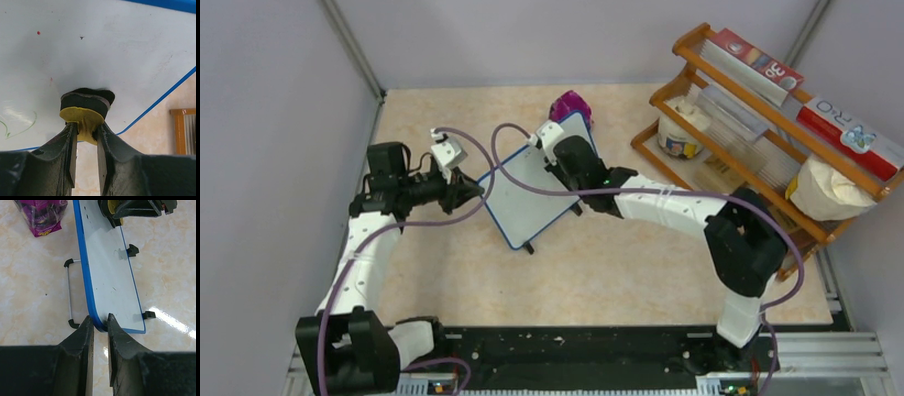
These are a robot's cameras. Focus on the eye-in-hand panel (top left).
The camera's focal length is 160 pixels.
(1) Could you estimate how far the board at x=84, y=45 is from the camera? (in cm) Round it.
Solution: 9 cm
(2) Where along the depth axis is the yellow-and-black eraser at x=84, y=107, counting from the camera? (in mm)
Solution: 113 mm
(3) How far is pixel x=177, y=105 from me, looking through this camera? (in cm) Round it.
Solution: 35 cm
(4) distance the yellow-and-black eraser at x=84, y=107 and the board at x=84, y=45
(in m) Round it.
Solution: 0.05 m
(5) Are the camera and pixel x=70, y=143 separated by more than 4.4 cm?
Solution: yes
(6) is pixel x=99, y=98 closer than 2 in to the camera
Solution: no
